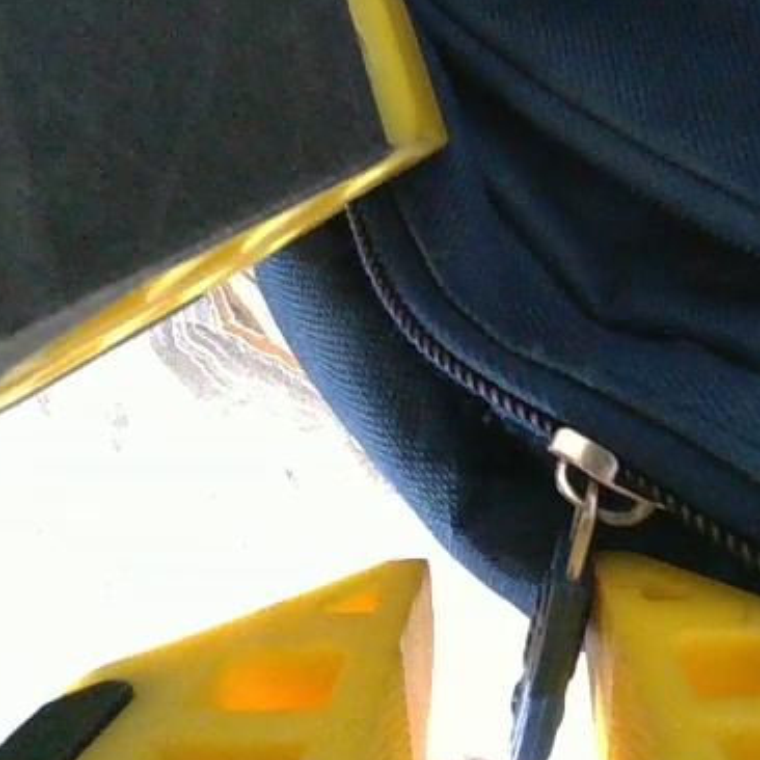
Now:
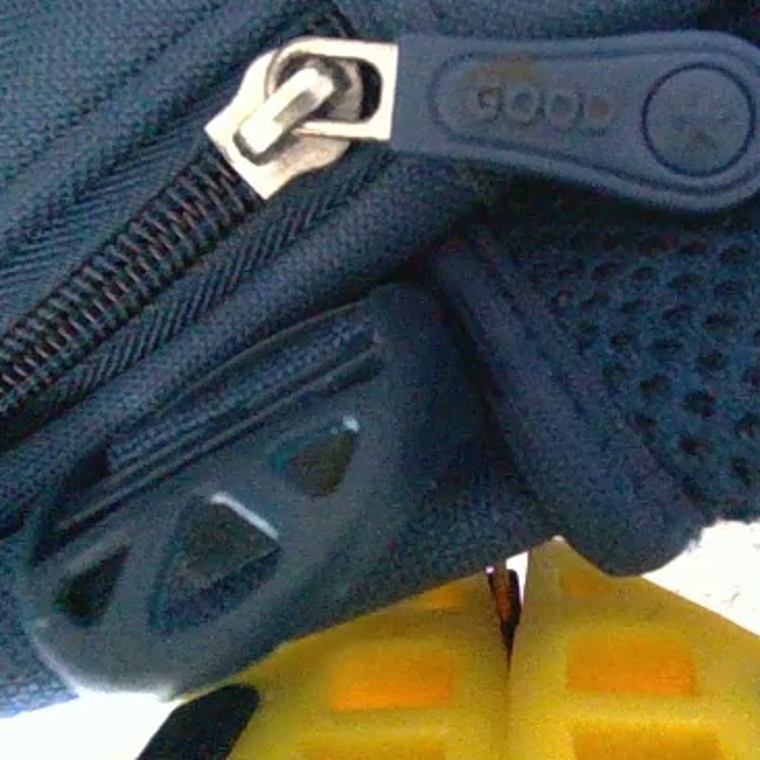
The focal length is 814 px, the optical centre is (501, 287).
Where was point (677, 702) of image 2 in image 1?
on the gripper
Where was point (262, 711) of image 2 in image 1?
on the gripper
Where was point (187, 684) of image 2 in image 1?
on the gripper
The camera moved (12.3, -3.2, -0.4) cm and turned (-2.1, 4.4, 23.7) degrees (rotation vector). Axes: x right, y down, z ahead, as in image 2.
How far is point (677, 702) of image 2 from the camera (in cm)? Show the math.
Same point in image 1: it moves with the camera, so can't triangulate
Estimated depth ≈ 6.1 cm
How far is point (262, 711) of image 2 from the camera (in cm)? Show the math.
Same point in image 1: it moves with the camera, so can't triangulate
Estimated depth ≈ 6.0 cm
